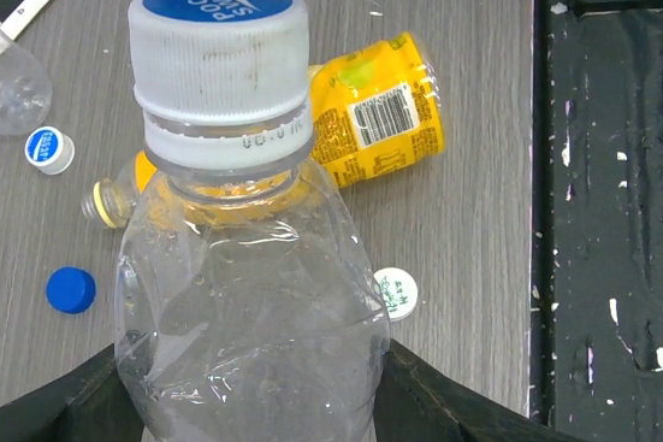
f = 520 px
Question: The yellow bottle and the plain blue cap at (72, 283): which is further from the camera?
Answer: plain blue cap

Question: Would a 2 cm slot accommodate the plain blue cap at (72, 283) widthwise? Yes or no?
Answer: no

